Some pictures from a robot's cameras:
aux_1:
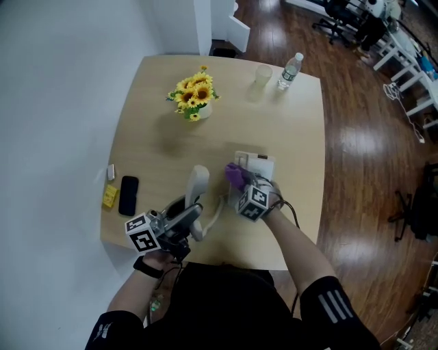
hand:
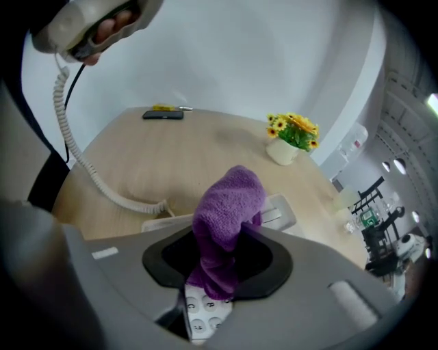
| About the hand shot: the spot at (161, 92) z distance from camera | 0.405 m. |
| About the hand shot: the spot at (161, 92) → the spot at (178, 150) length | 0.420 m. |
